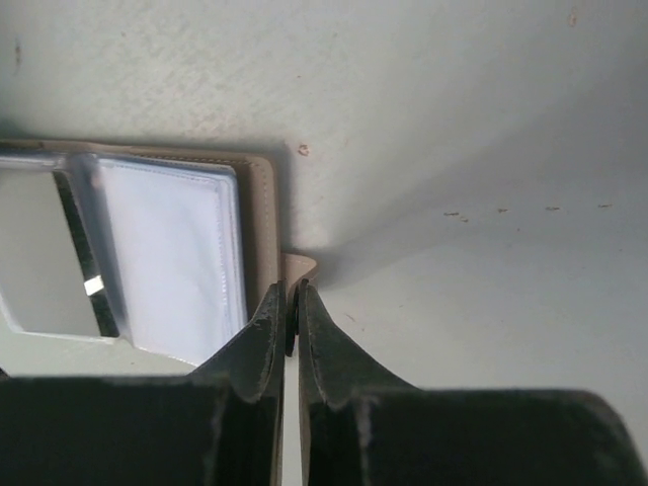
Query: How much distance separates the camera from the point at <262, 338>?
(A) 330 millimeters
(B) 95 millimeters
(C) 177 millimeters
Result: B
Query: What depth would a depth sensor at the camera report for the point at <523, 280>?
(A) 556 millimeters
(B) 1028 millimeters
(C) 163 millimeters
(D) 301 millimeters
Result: C
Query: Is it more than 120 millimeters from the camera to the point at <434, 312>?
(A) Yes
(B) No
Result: A
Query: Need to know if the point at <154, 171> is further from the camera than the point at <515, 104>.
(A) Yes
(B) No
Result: A
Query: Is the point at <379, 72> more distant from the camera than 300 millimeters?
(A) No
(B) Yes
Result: A
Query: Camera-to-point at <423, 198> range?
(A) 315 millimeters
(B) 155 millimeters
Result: B
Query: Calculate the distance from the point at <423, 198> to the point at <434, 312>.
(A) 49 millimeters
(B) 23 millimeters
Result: A
